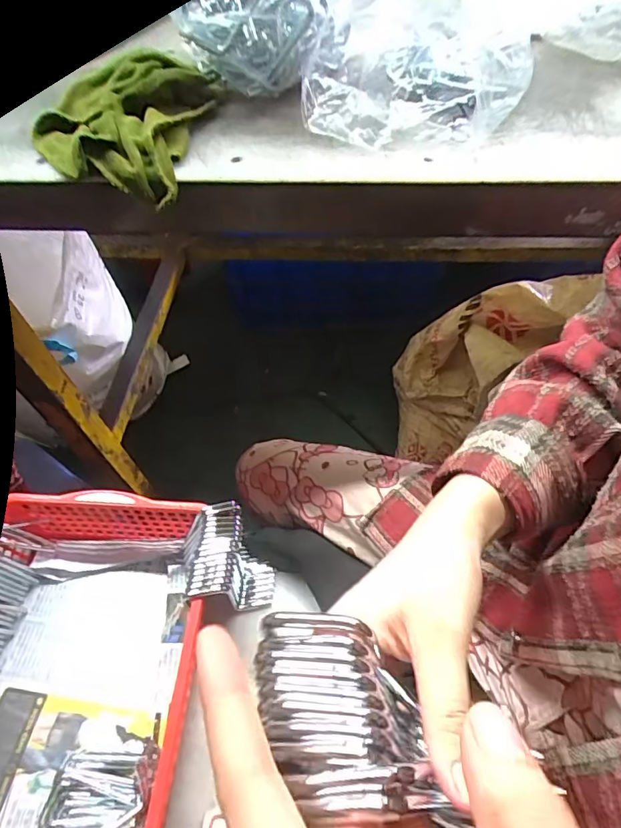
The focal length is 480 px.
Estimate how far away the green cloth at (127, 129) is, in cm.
44.9
